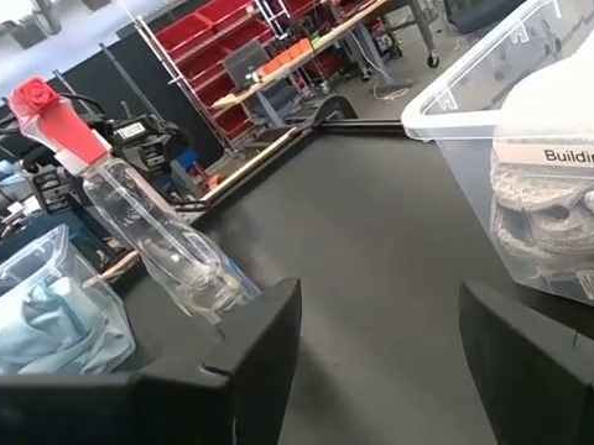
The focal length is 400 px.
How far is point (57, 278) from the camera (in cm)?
44.0
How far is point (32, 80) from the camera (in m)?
0.25
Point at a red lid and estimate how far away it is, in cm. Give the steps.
Position in the image: (35, 103)
Endpoints: (44, 138), (72, 107)
Size in pixels = √((72 − 44)² + (138 − 107)²) = 42 px
Physical size ≈ 2.6 cm
Distance from the camera = focal length × physical size ÷ size in pixels = 400 × 2.6 ÷ 42 = 24.8 cm
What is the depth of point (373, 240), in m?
0.42
